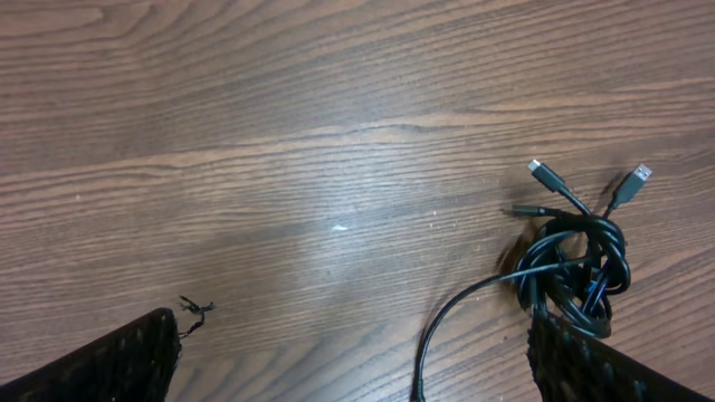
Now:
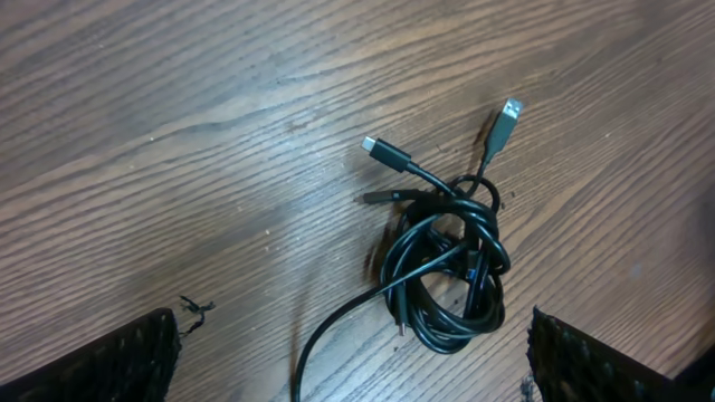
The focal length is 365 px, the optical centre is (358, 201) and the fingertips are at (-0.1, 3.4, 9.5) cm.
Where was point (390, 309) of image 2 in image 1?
[520, 294]
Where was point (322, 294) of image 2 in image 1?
[460, 272]
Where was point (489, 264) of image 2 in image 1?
[609, 281]
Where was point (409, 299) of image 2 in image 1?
[538, 290]
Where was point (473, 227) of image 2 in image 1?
[605, 244]
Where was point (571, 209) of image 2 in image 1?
[676, 272]
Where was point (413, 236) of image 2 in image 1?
[549, 244]
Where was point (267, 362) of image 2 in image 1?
[408, 311]
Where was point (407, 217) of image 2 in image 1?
[546, 228]
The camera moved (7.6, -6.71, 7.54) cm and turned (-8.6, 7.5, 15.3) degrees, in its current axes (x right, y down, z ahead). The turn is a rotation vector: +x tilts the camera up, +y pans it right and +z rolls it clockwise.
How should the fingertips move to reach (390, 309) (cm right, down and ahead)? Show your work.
Same point in image 1: (520, 294)
Lens distortion: small
With the camera's turn undone = (520, 294) rotated by (8.6, -7.5, -15.3) degrees = (474, 198)
Parallax in y = 198 − 309 = -111 px
Pixels from centre = 198 − 201 = -3 px
Depth = (focal length × move down − pixels from centre × move ahead) ÷ parallax = (365 × (-6.71) − (-3) × 7.54) ÷ (-111) = (-2449.15 − (-22.62)) ÷ (-111) = -2426.53 ÷ (-111) = 21.9 cm
Right of the camera = (x − centre x) × depth ÷ focal length = (390 − 358) × 21.9 ÷ 365 = 1.9 cm
Down from the camera = (y − centre y) × depth ÷ focal length = (309 − 201) × 21.9 ÷ 365 = 6.5 cm
From the fingertips = (right, down, depth) − fingertips = (1.9, 6.5, 21.9) − (-0.1, 3.4, 9.5) = (2.0, 3.1, 12.4) cm
Would the fingertips close on that exact spot? no
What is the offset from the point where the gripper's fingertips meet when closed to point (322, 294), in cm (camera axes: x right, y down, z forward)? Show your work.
Same point in image 1: (460, 272)
Lens distortion: small
With the camera's turn undone = (460, 272) rotated by (8.6, -7.5, -15.3) degrees = (417, 194)
Parallax in y = 194 − 294 = -100 px
Pixels from centre = 194 − 201 = -7 px
Depth = (focal length × move down − pixels from centre × move ahead) ÷ parallax = (365 × (-6.71) − (-7) × 7.54) ÷ (-100) = (-2449.15 − (-52.78)) ÷ (-100) = -2396.37 ÷ (-100) = 24.0 cm
Right of the camera = (x − centre x) × depth ÷ focal length = (322 − 358) × 24.0 ÷ 365 = -2.4 cm
Down from the camera = (y − centre y) × depth ÷ focal length = (294 − 201) × 24.0 ÷ 365 = 6.1 cm
From the fingertips = (right, down, depth) − fingertips = (-2.4, 6.1, 24.0) − (-0.1, 3.4, 9.5) = (-2.3, 2.7, 14.5) cm
Would the fingertips close on that exact spot? no
